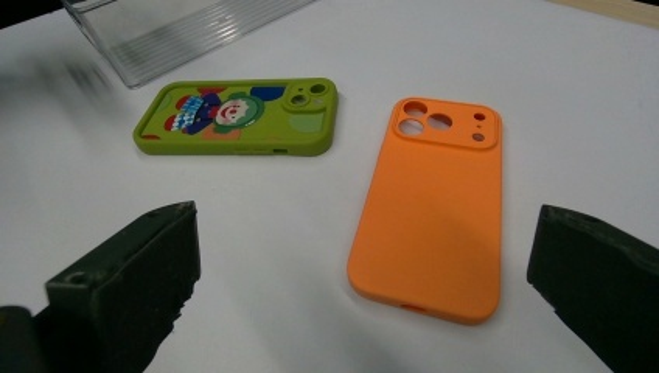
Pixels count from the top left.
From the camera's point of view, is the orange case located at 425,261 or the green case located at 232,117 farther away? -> The green case
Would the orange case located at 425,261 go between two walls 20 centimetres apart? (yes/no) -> Yes
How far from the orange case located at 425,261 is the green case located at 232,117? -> Approximately 18 centimetres
